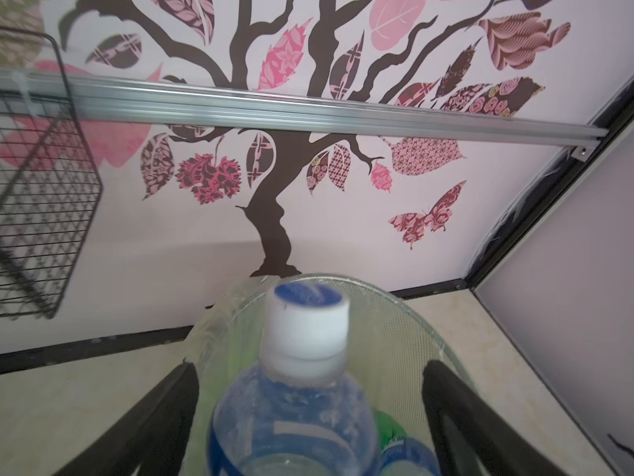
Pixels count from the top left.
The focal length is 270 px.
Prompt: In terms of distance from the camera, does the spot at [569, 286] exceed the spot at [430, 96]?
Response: Yes.

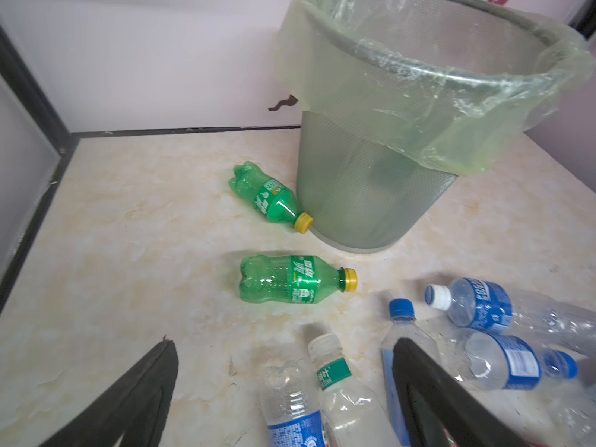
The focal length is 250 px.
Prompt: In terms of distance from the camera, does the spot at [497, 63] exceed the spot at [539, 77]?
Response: Yes.

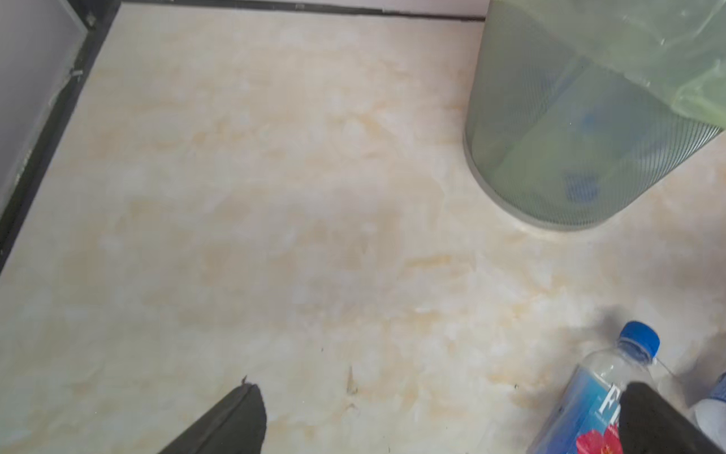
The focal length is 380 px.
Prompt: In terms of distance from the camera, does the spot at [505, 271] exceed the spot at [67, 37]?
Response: No.

